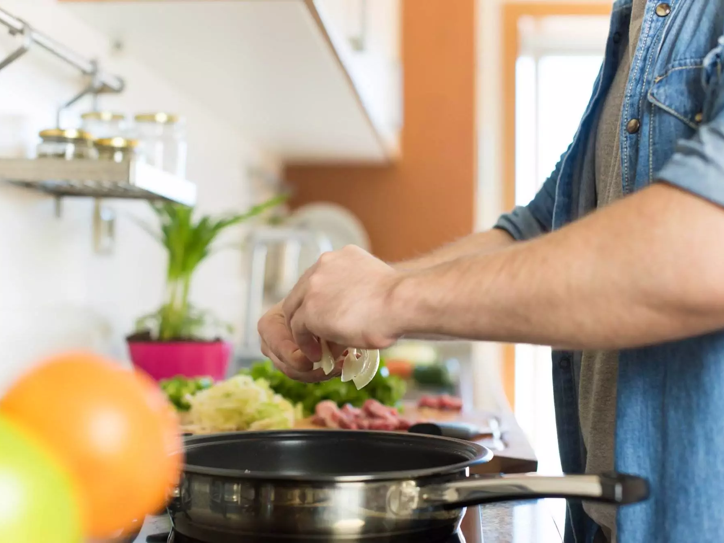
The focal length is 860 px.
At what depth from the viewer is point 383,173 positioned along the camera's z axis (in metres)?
3.34

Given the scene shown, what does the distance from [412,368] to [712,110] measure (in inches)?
66.7

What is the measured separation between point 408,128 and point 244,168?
984 mm

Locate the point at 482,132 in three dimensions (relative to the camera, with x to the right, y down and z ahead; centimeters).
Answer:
(49, -57, 354)

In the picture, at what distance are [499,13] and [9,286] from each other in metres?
2.88

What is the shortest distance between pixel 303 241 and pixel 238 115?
0.38 meters

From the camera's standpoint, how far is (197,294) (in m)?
2.22

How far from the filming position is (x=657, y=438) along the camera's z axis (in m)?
0.71

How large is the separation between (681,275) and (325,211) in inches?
105

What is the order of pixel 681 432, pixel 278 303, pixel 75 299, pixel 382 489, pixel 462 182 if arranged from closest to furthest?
pixel 382 489 < pixel 681 432 < pixel 278 303 < pixel 75 299 < pixel 462 182

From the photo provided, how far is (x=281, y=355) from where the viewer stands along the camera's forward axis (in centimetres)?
83

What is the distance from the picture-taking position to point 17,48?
3.97 ft

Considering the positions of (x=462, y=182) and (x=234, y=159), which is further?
(x=462, y=182)

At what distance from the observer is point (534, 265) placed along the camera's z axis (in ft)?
1.87

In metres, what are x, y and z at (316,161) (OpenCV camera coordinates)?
(-0.17, -0.42, 3.27)

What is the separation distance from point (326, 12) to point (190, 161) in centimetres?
72

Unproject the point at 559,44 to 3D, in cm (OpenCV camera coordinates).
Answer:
(85, -97, 370)

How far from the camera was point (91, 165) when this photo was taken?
1145 mm

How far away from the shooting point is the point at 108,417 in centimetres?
33

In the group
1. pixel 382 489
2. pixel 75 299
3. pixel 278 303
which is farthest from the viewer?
pixel 75 299

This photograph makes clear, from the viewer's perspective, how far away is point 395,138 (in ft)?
9.93

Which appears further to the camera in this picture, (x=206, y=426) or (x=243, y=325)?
(x=243, y=325)
